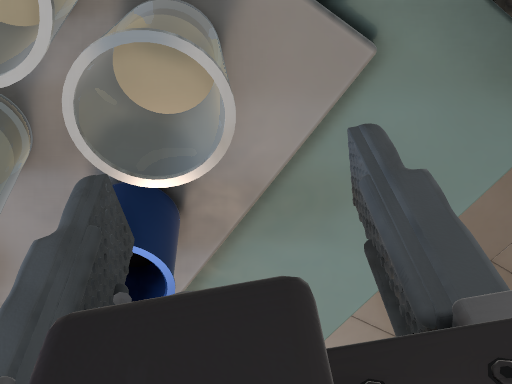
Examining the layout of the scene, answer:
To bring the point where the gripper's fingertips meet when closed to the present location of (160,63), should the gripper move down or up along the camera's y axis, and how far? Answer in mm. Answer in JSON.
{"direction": "up", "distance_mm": 54}

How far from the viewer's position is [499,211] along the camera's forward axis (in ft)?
4.469

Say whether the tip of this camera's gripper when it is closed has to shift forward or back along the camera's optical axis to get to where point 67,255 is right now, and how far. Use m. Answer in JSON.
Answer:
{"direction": "back", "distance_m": 0.038}

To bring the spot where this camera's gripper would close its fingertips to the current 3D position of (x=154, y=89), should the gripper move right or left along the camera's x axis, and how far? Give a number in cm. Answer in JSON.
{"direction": "left", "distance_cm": 3.8}

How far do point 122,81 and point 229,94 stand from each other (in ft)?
0.229

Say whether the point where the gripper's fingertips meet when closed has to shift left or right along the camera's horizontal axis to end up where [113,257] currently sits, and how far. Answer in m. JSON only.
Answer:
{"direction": "left", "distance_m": 0.035}

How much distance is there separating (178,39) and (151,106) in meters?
0.070

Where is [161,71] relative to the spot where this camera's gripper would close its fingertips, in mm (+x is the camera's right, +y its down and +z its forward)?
(-34, -51, 53)

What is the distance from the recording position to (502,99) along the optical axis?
266mm

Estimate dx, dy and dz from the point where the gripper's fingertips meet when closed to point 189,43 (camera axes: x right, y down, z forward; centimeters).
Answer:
(-1.4, -4.6, -0.2)

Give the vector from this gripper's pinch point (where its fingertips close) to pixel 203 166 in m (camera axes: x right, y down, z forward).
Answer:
(-0.013, -0.008, 0.023)

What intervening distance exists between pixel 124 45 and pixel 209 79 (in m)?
0.038

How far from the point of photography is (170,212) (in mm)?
263

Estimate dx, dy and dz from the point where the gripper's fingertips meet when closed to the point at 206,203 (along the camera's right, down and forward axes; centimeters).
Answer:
(-2.1, 0.8, 12.0)

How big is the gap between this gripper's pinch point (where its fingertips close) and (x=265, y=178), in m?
0.114

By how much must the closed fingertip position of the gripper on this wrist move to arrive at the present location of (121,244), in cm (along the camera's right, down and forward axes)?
(-3.5, 1.8, -0.7)

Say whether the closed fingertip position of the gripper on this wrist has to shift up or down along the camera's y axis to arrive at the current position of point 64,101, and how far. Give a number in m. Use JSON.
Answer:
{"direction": "up", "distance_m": 0.029}

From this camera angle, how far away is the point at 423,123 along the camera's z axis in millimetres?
271

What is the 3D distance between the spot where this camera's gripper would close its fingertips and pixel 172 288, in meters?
0.099

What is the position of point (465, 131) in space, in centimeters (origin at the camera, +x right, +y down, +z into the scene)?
(11.8, -3.4, 27.5)
